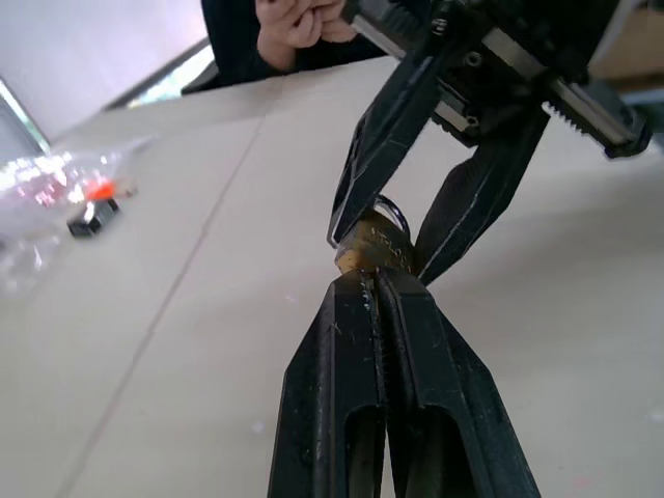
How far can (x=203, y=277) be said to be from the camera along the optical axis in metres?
0.31

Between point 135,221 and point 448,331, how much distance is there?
1.281 ft

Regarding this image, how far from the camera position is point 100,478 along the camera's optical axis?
0.20 metres

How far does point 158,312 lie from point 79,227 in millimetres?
170

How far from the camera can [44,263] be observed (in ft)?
1.18

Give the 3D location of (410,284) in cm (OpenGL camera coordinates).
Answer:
(1.5, -0.7, -7.9)

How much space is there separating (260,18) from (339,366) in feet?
1.70

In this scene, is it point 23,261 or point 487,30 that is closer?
point 487,30

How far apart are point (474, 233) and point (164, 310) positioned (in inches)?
9.35

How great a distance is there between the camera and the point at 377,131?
113mm

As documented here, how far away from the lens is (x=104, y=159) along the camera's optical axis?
50.1cm

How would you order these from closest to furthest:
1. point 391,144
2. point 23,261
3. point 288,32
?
point 391,144 < point 23,261 < point 288,32

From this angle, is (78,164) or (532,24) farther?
(78,164)

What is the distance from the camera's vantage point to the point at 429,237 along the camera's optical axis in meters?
0.12

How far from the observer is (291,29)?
488mm

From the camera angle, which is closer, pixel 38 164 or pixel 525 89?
pixel 525 89

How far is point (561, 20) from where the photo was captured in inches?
4.63

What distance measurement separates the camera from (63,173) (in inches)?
18.99

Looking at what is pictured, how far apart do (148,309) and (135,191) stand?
0.20 meters

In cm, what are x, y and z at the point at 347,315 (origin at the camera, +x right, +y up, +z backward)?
(0.2, -1.1, -7.1)

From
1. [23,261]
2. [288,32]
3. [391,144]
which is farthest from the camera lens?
[288,32]

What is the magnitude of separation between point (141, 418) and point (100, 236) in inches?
8.98

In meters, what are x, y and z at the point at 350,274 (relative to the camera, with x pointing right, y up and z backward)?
(0.004, -0.005, -0.089)
